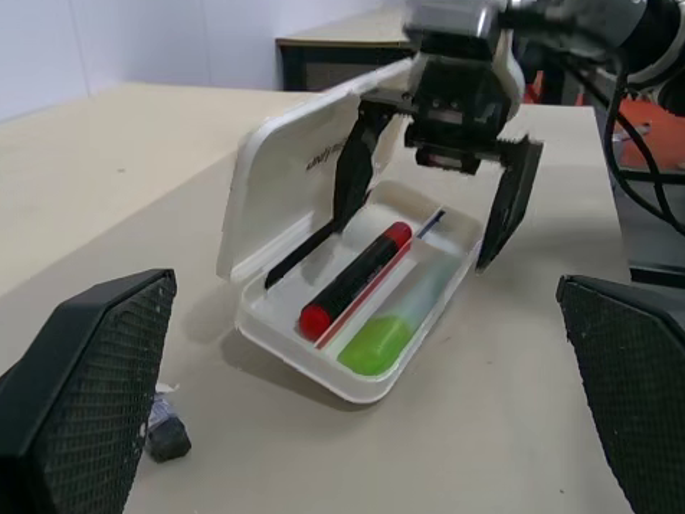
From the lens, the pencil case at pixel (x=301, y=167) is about 11.5 in away.
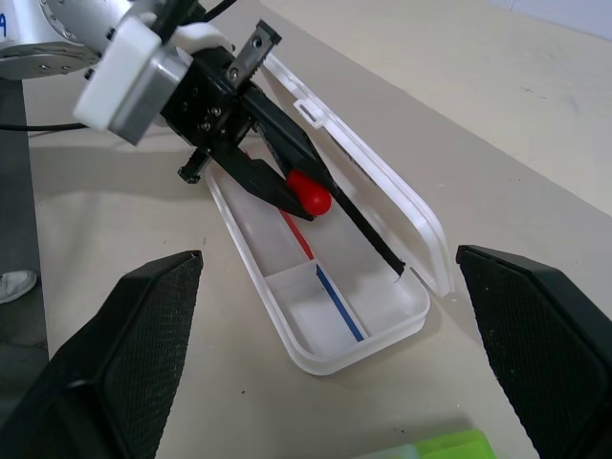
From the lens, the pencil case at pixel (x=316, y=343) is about 8.0 in away.
